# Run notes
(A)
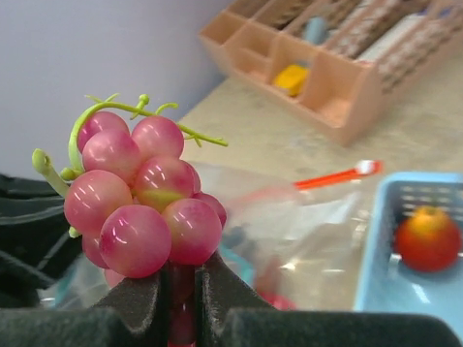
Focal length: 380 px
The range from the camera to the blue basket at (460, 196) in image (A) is 35.7 cm.
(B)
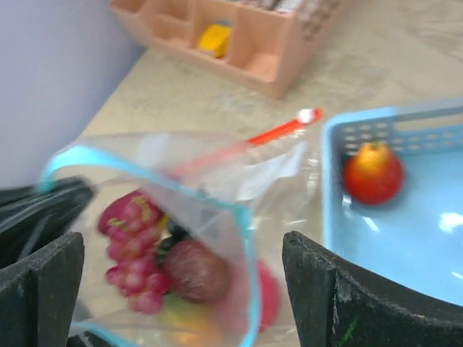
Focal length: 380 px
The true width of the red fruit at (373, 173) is 6.0 cm.
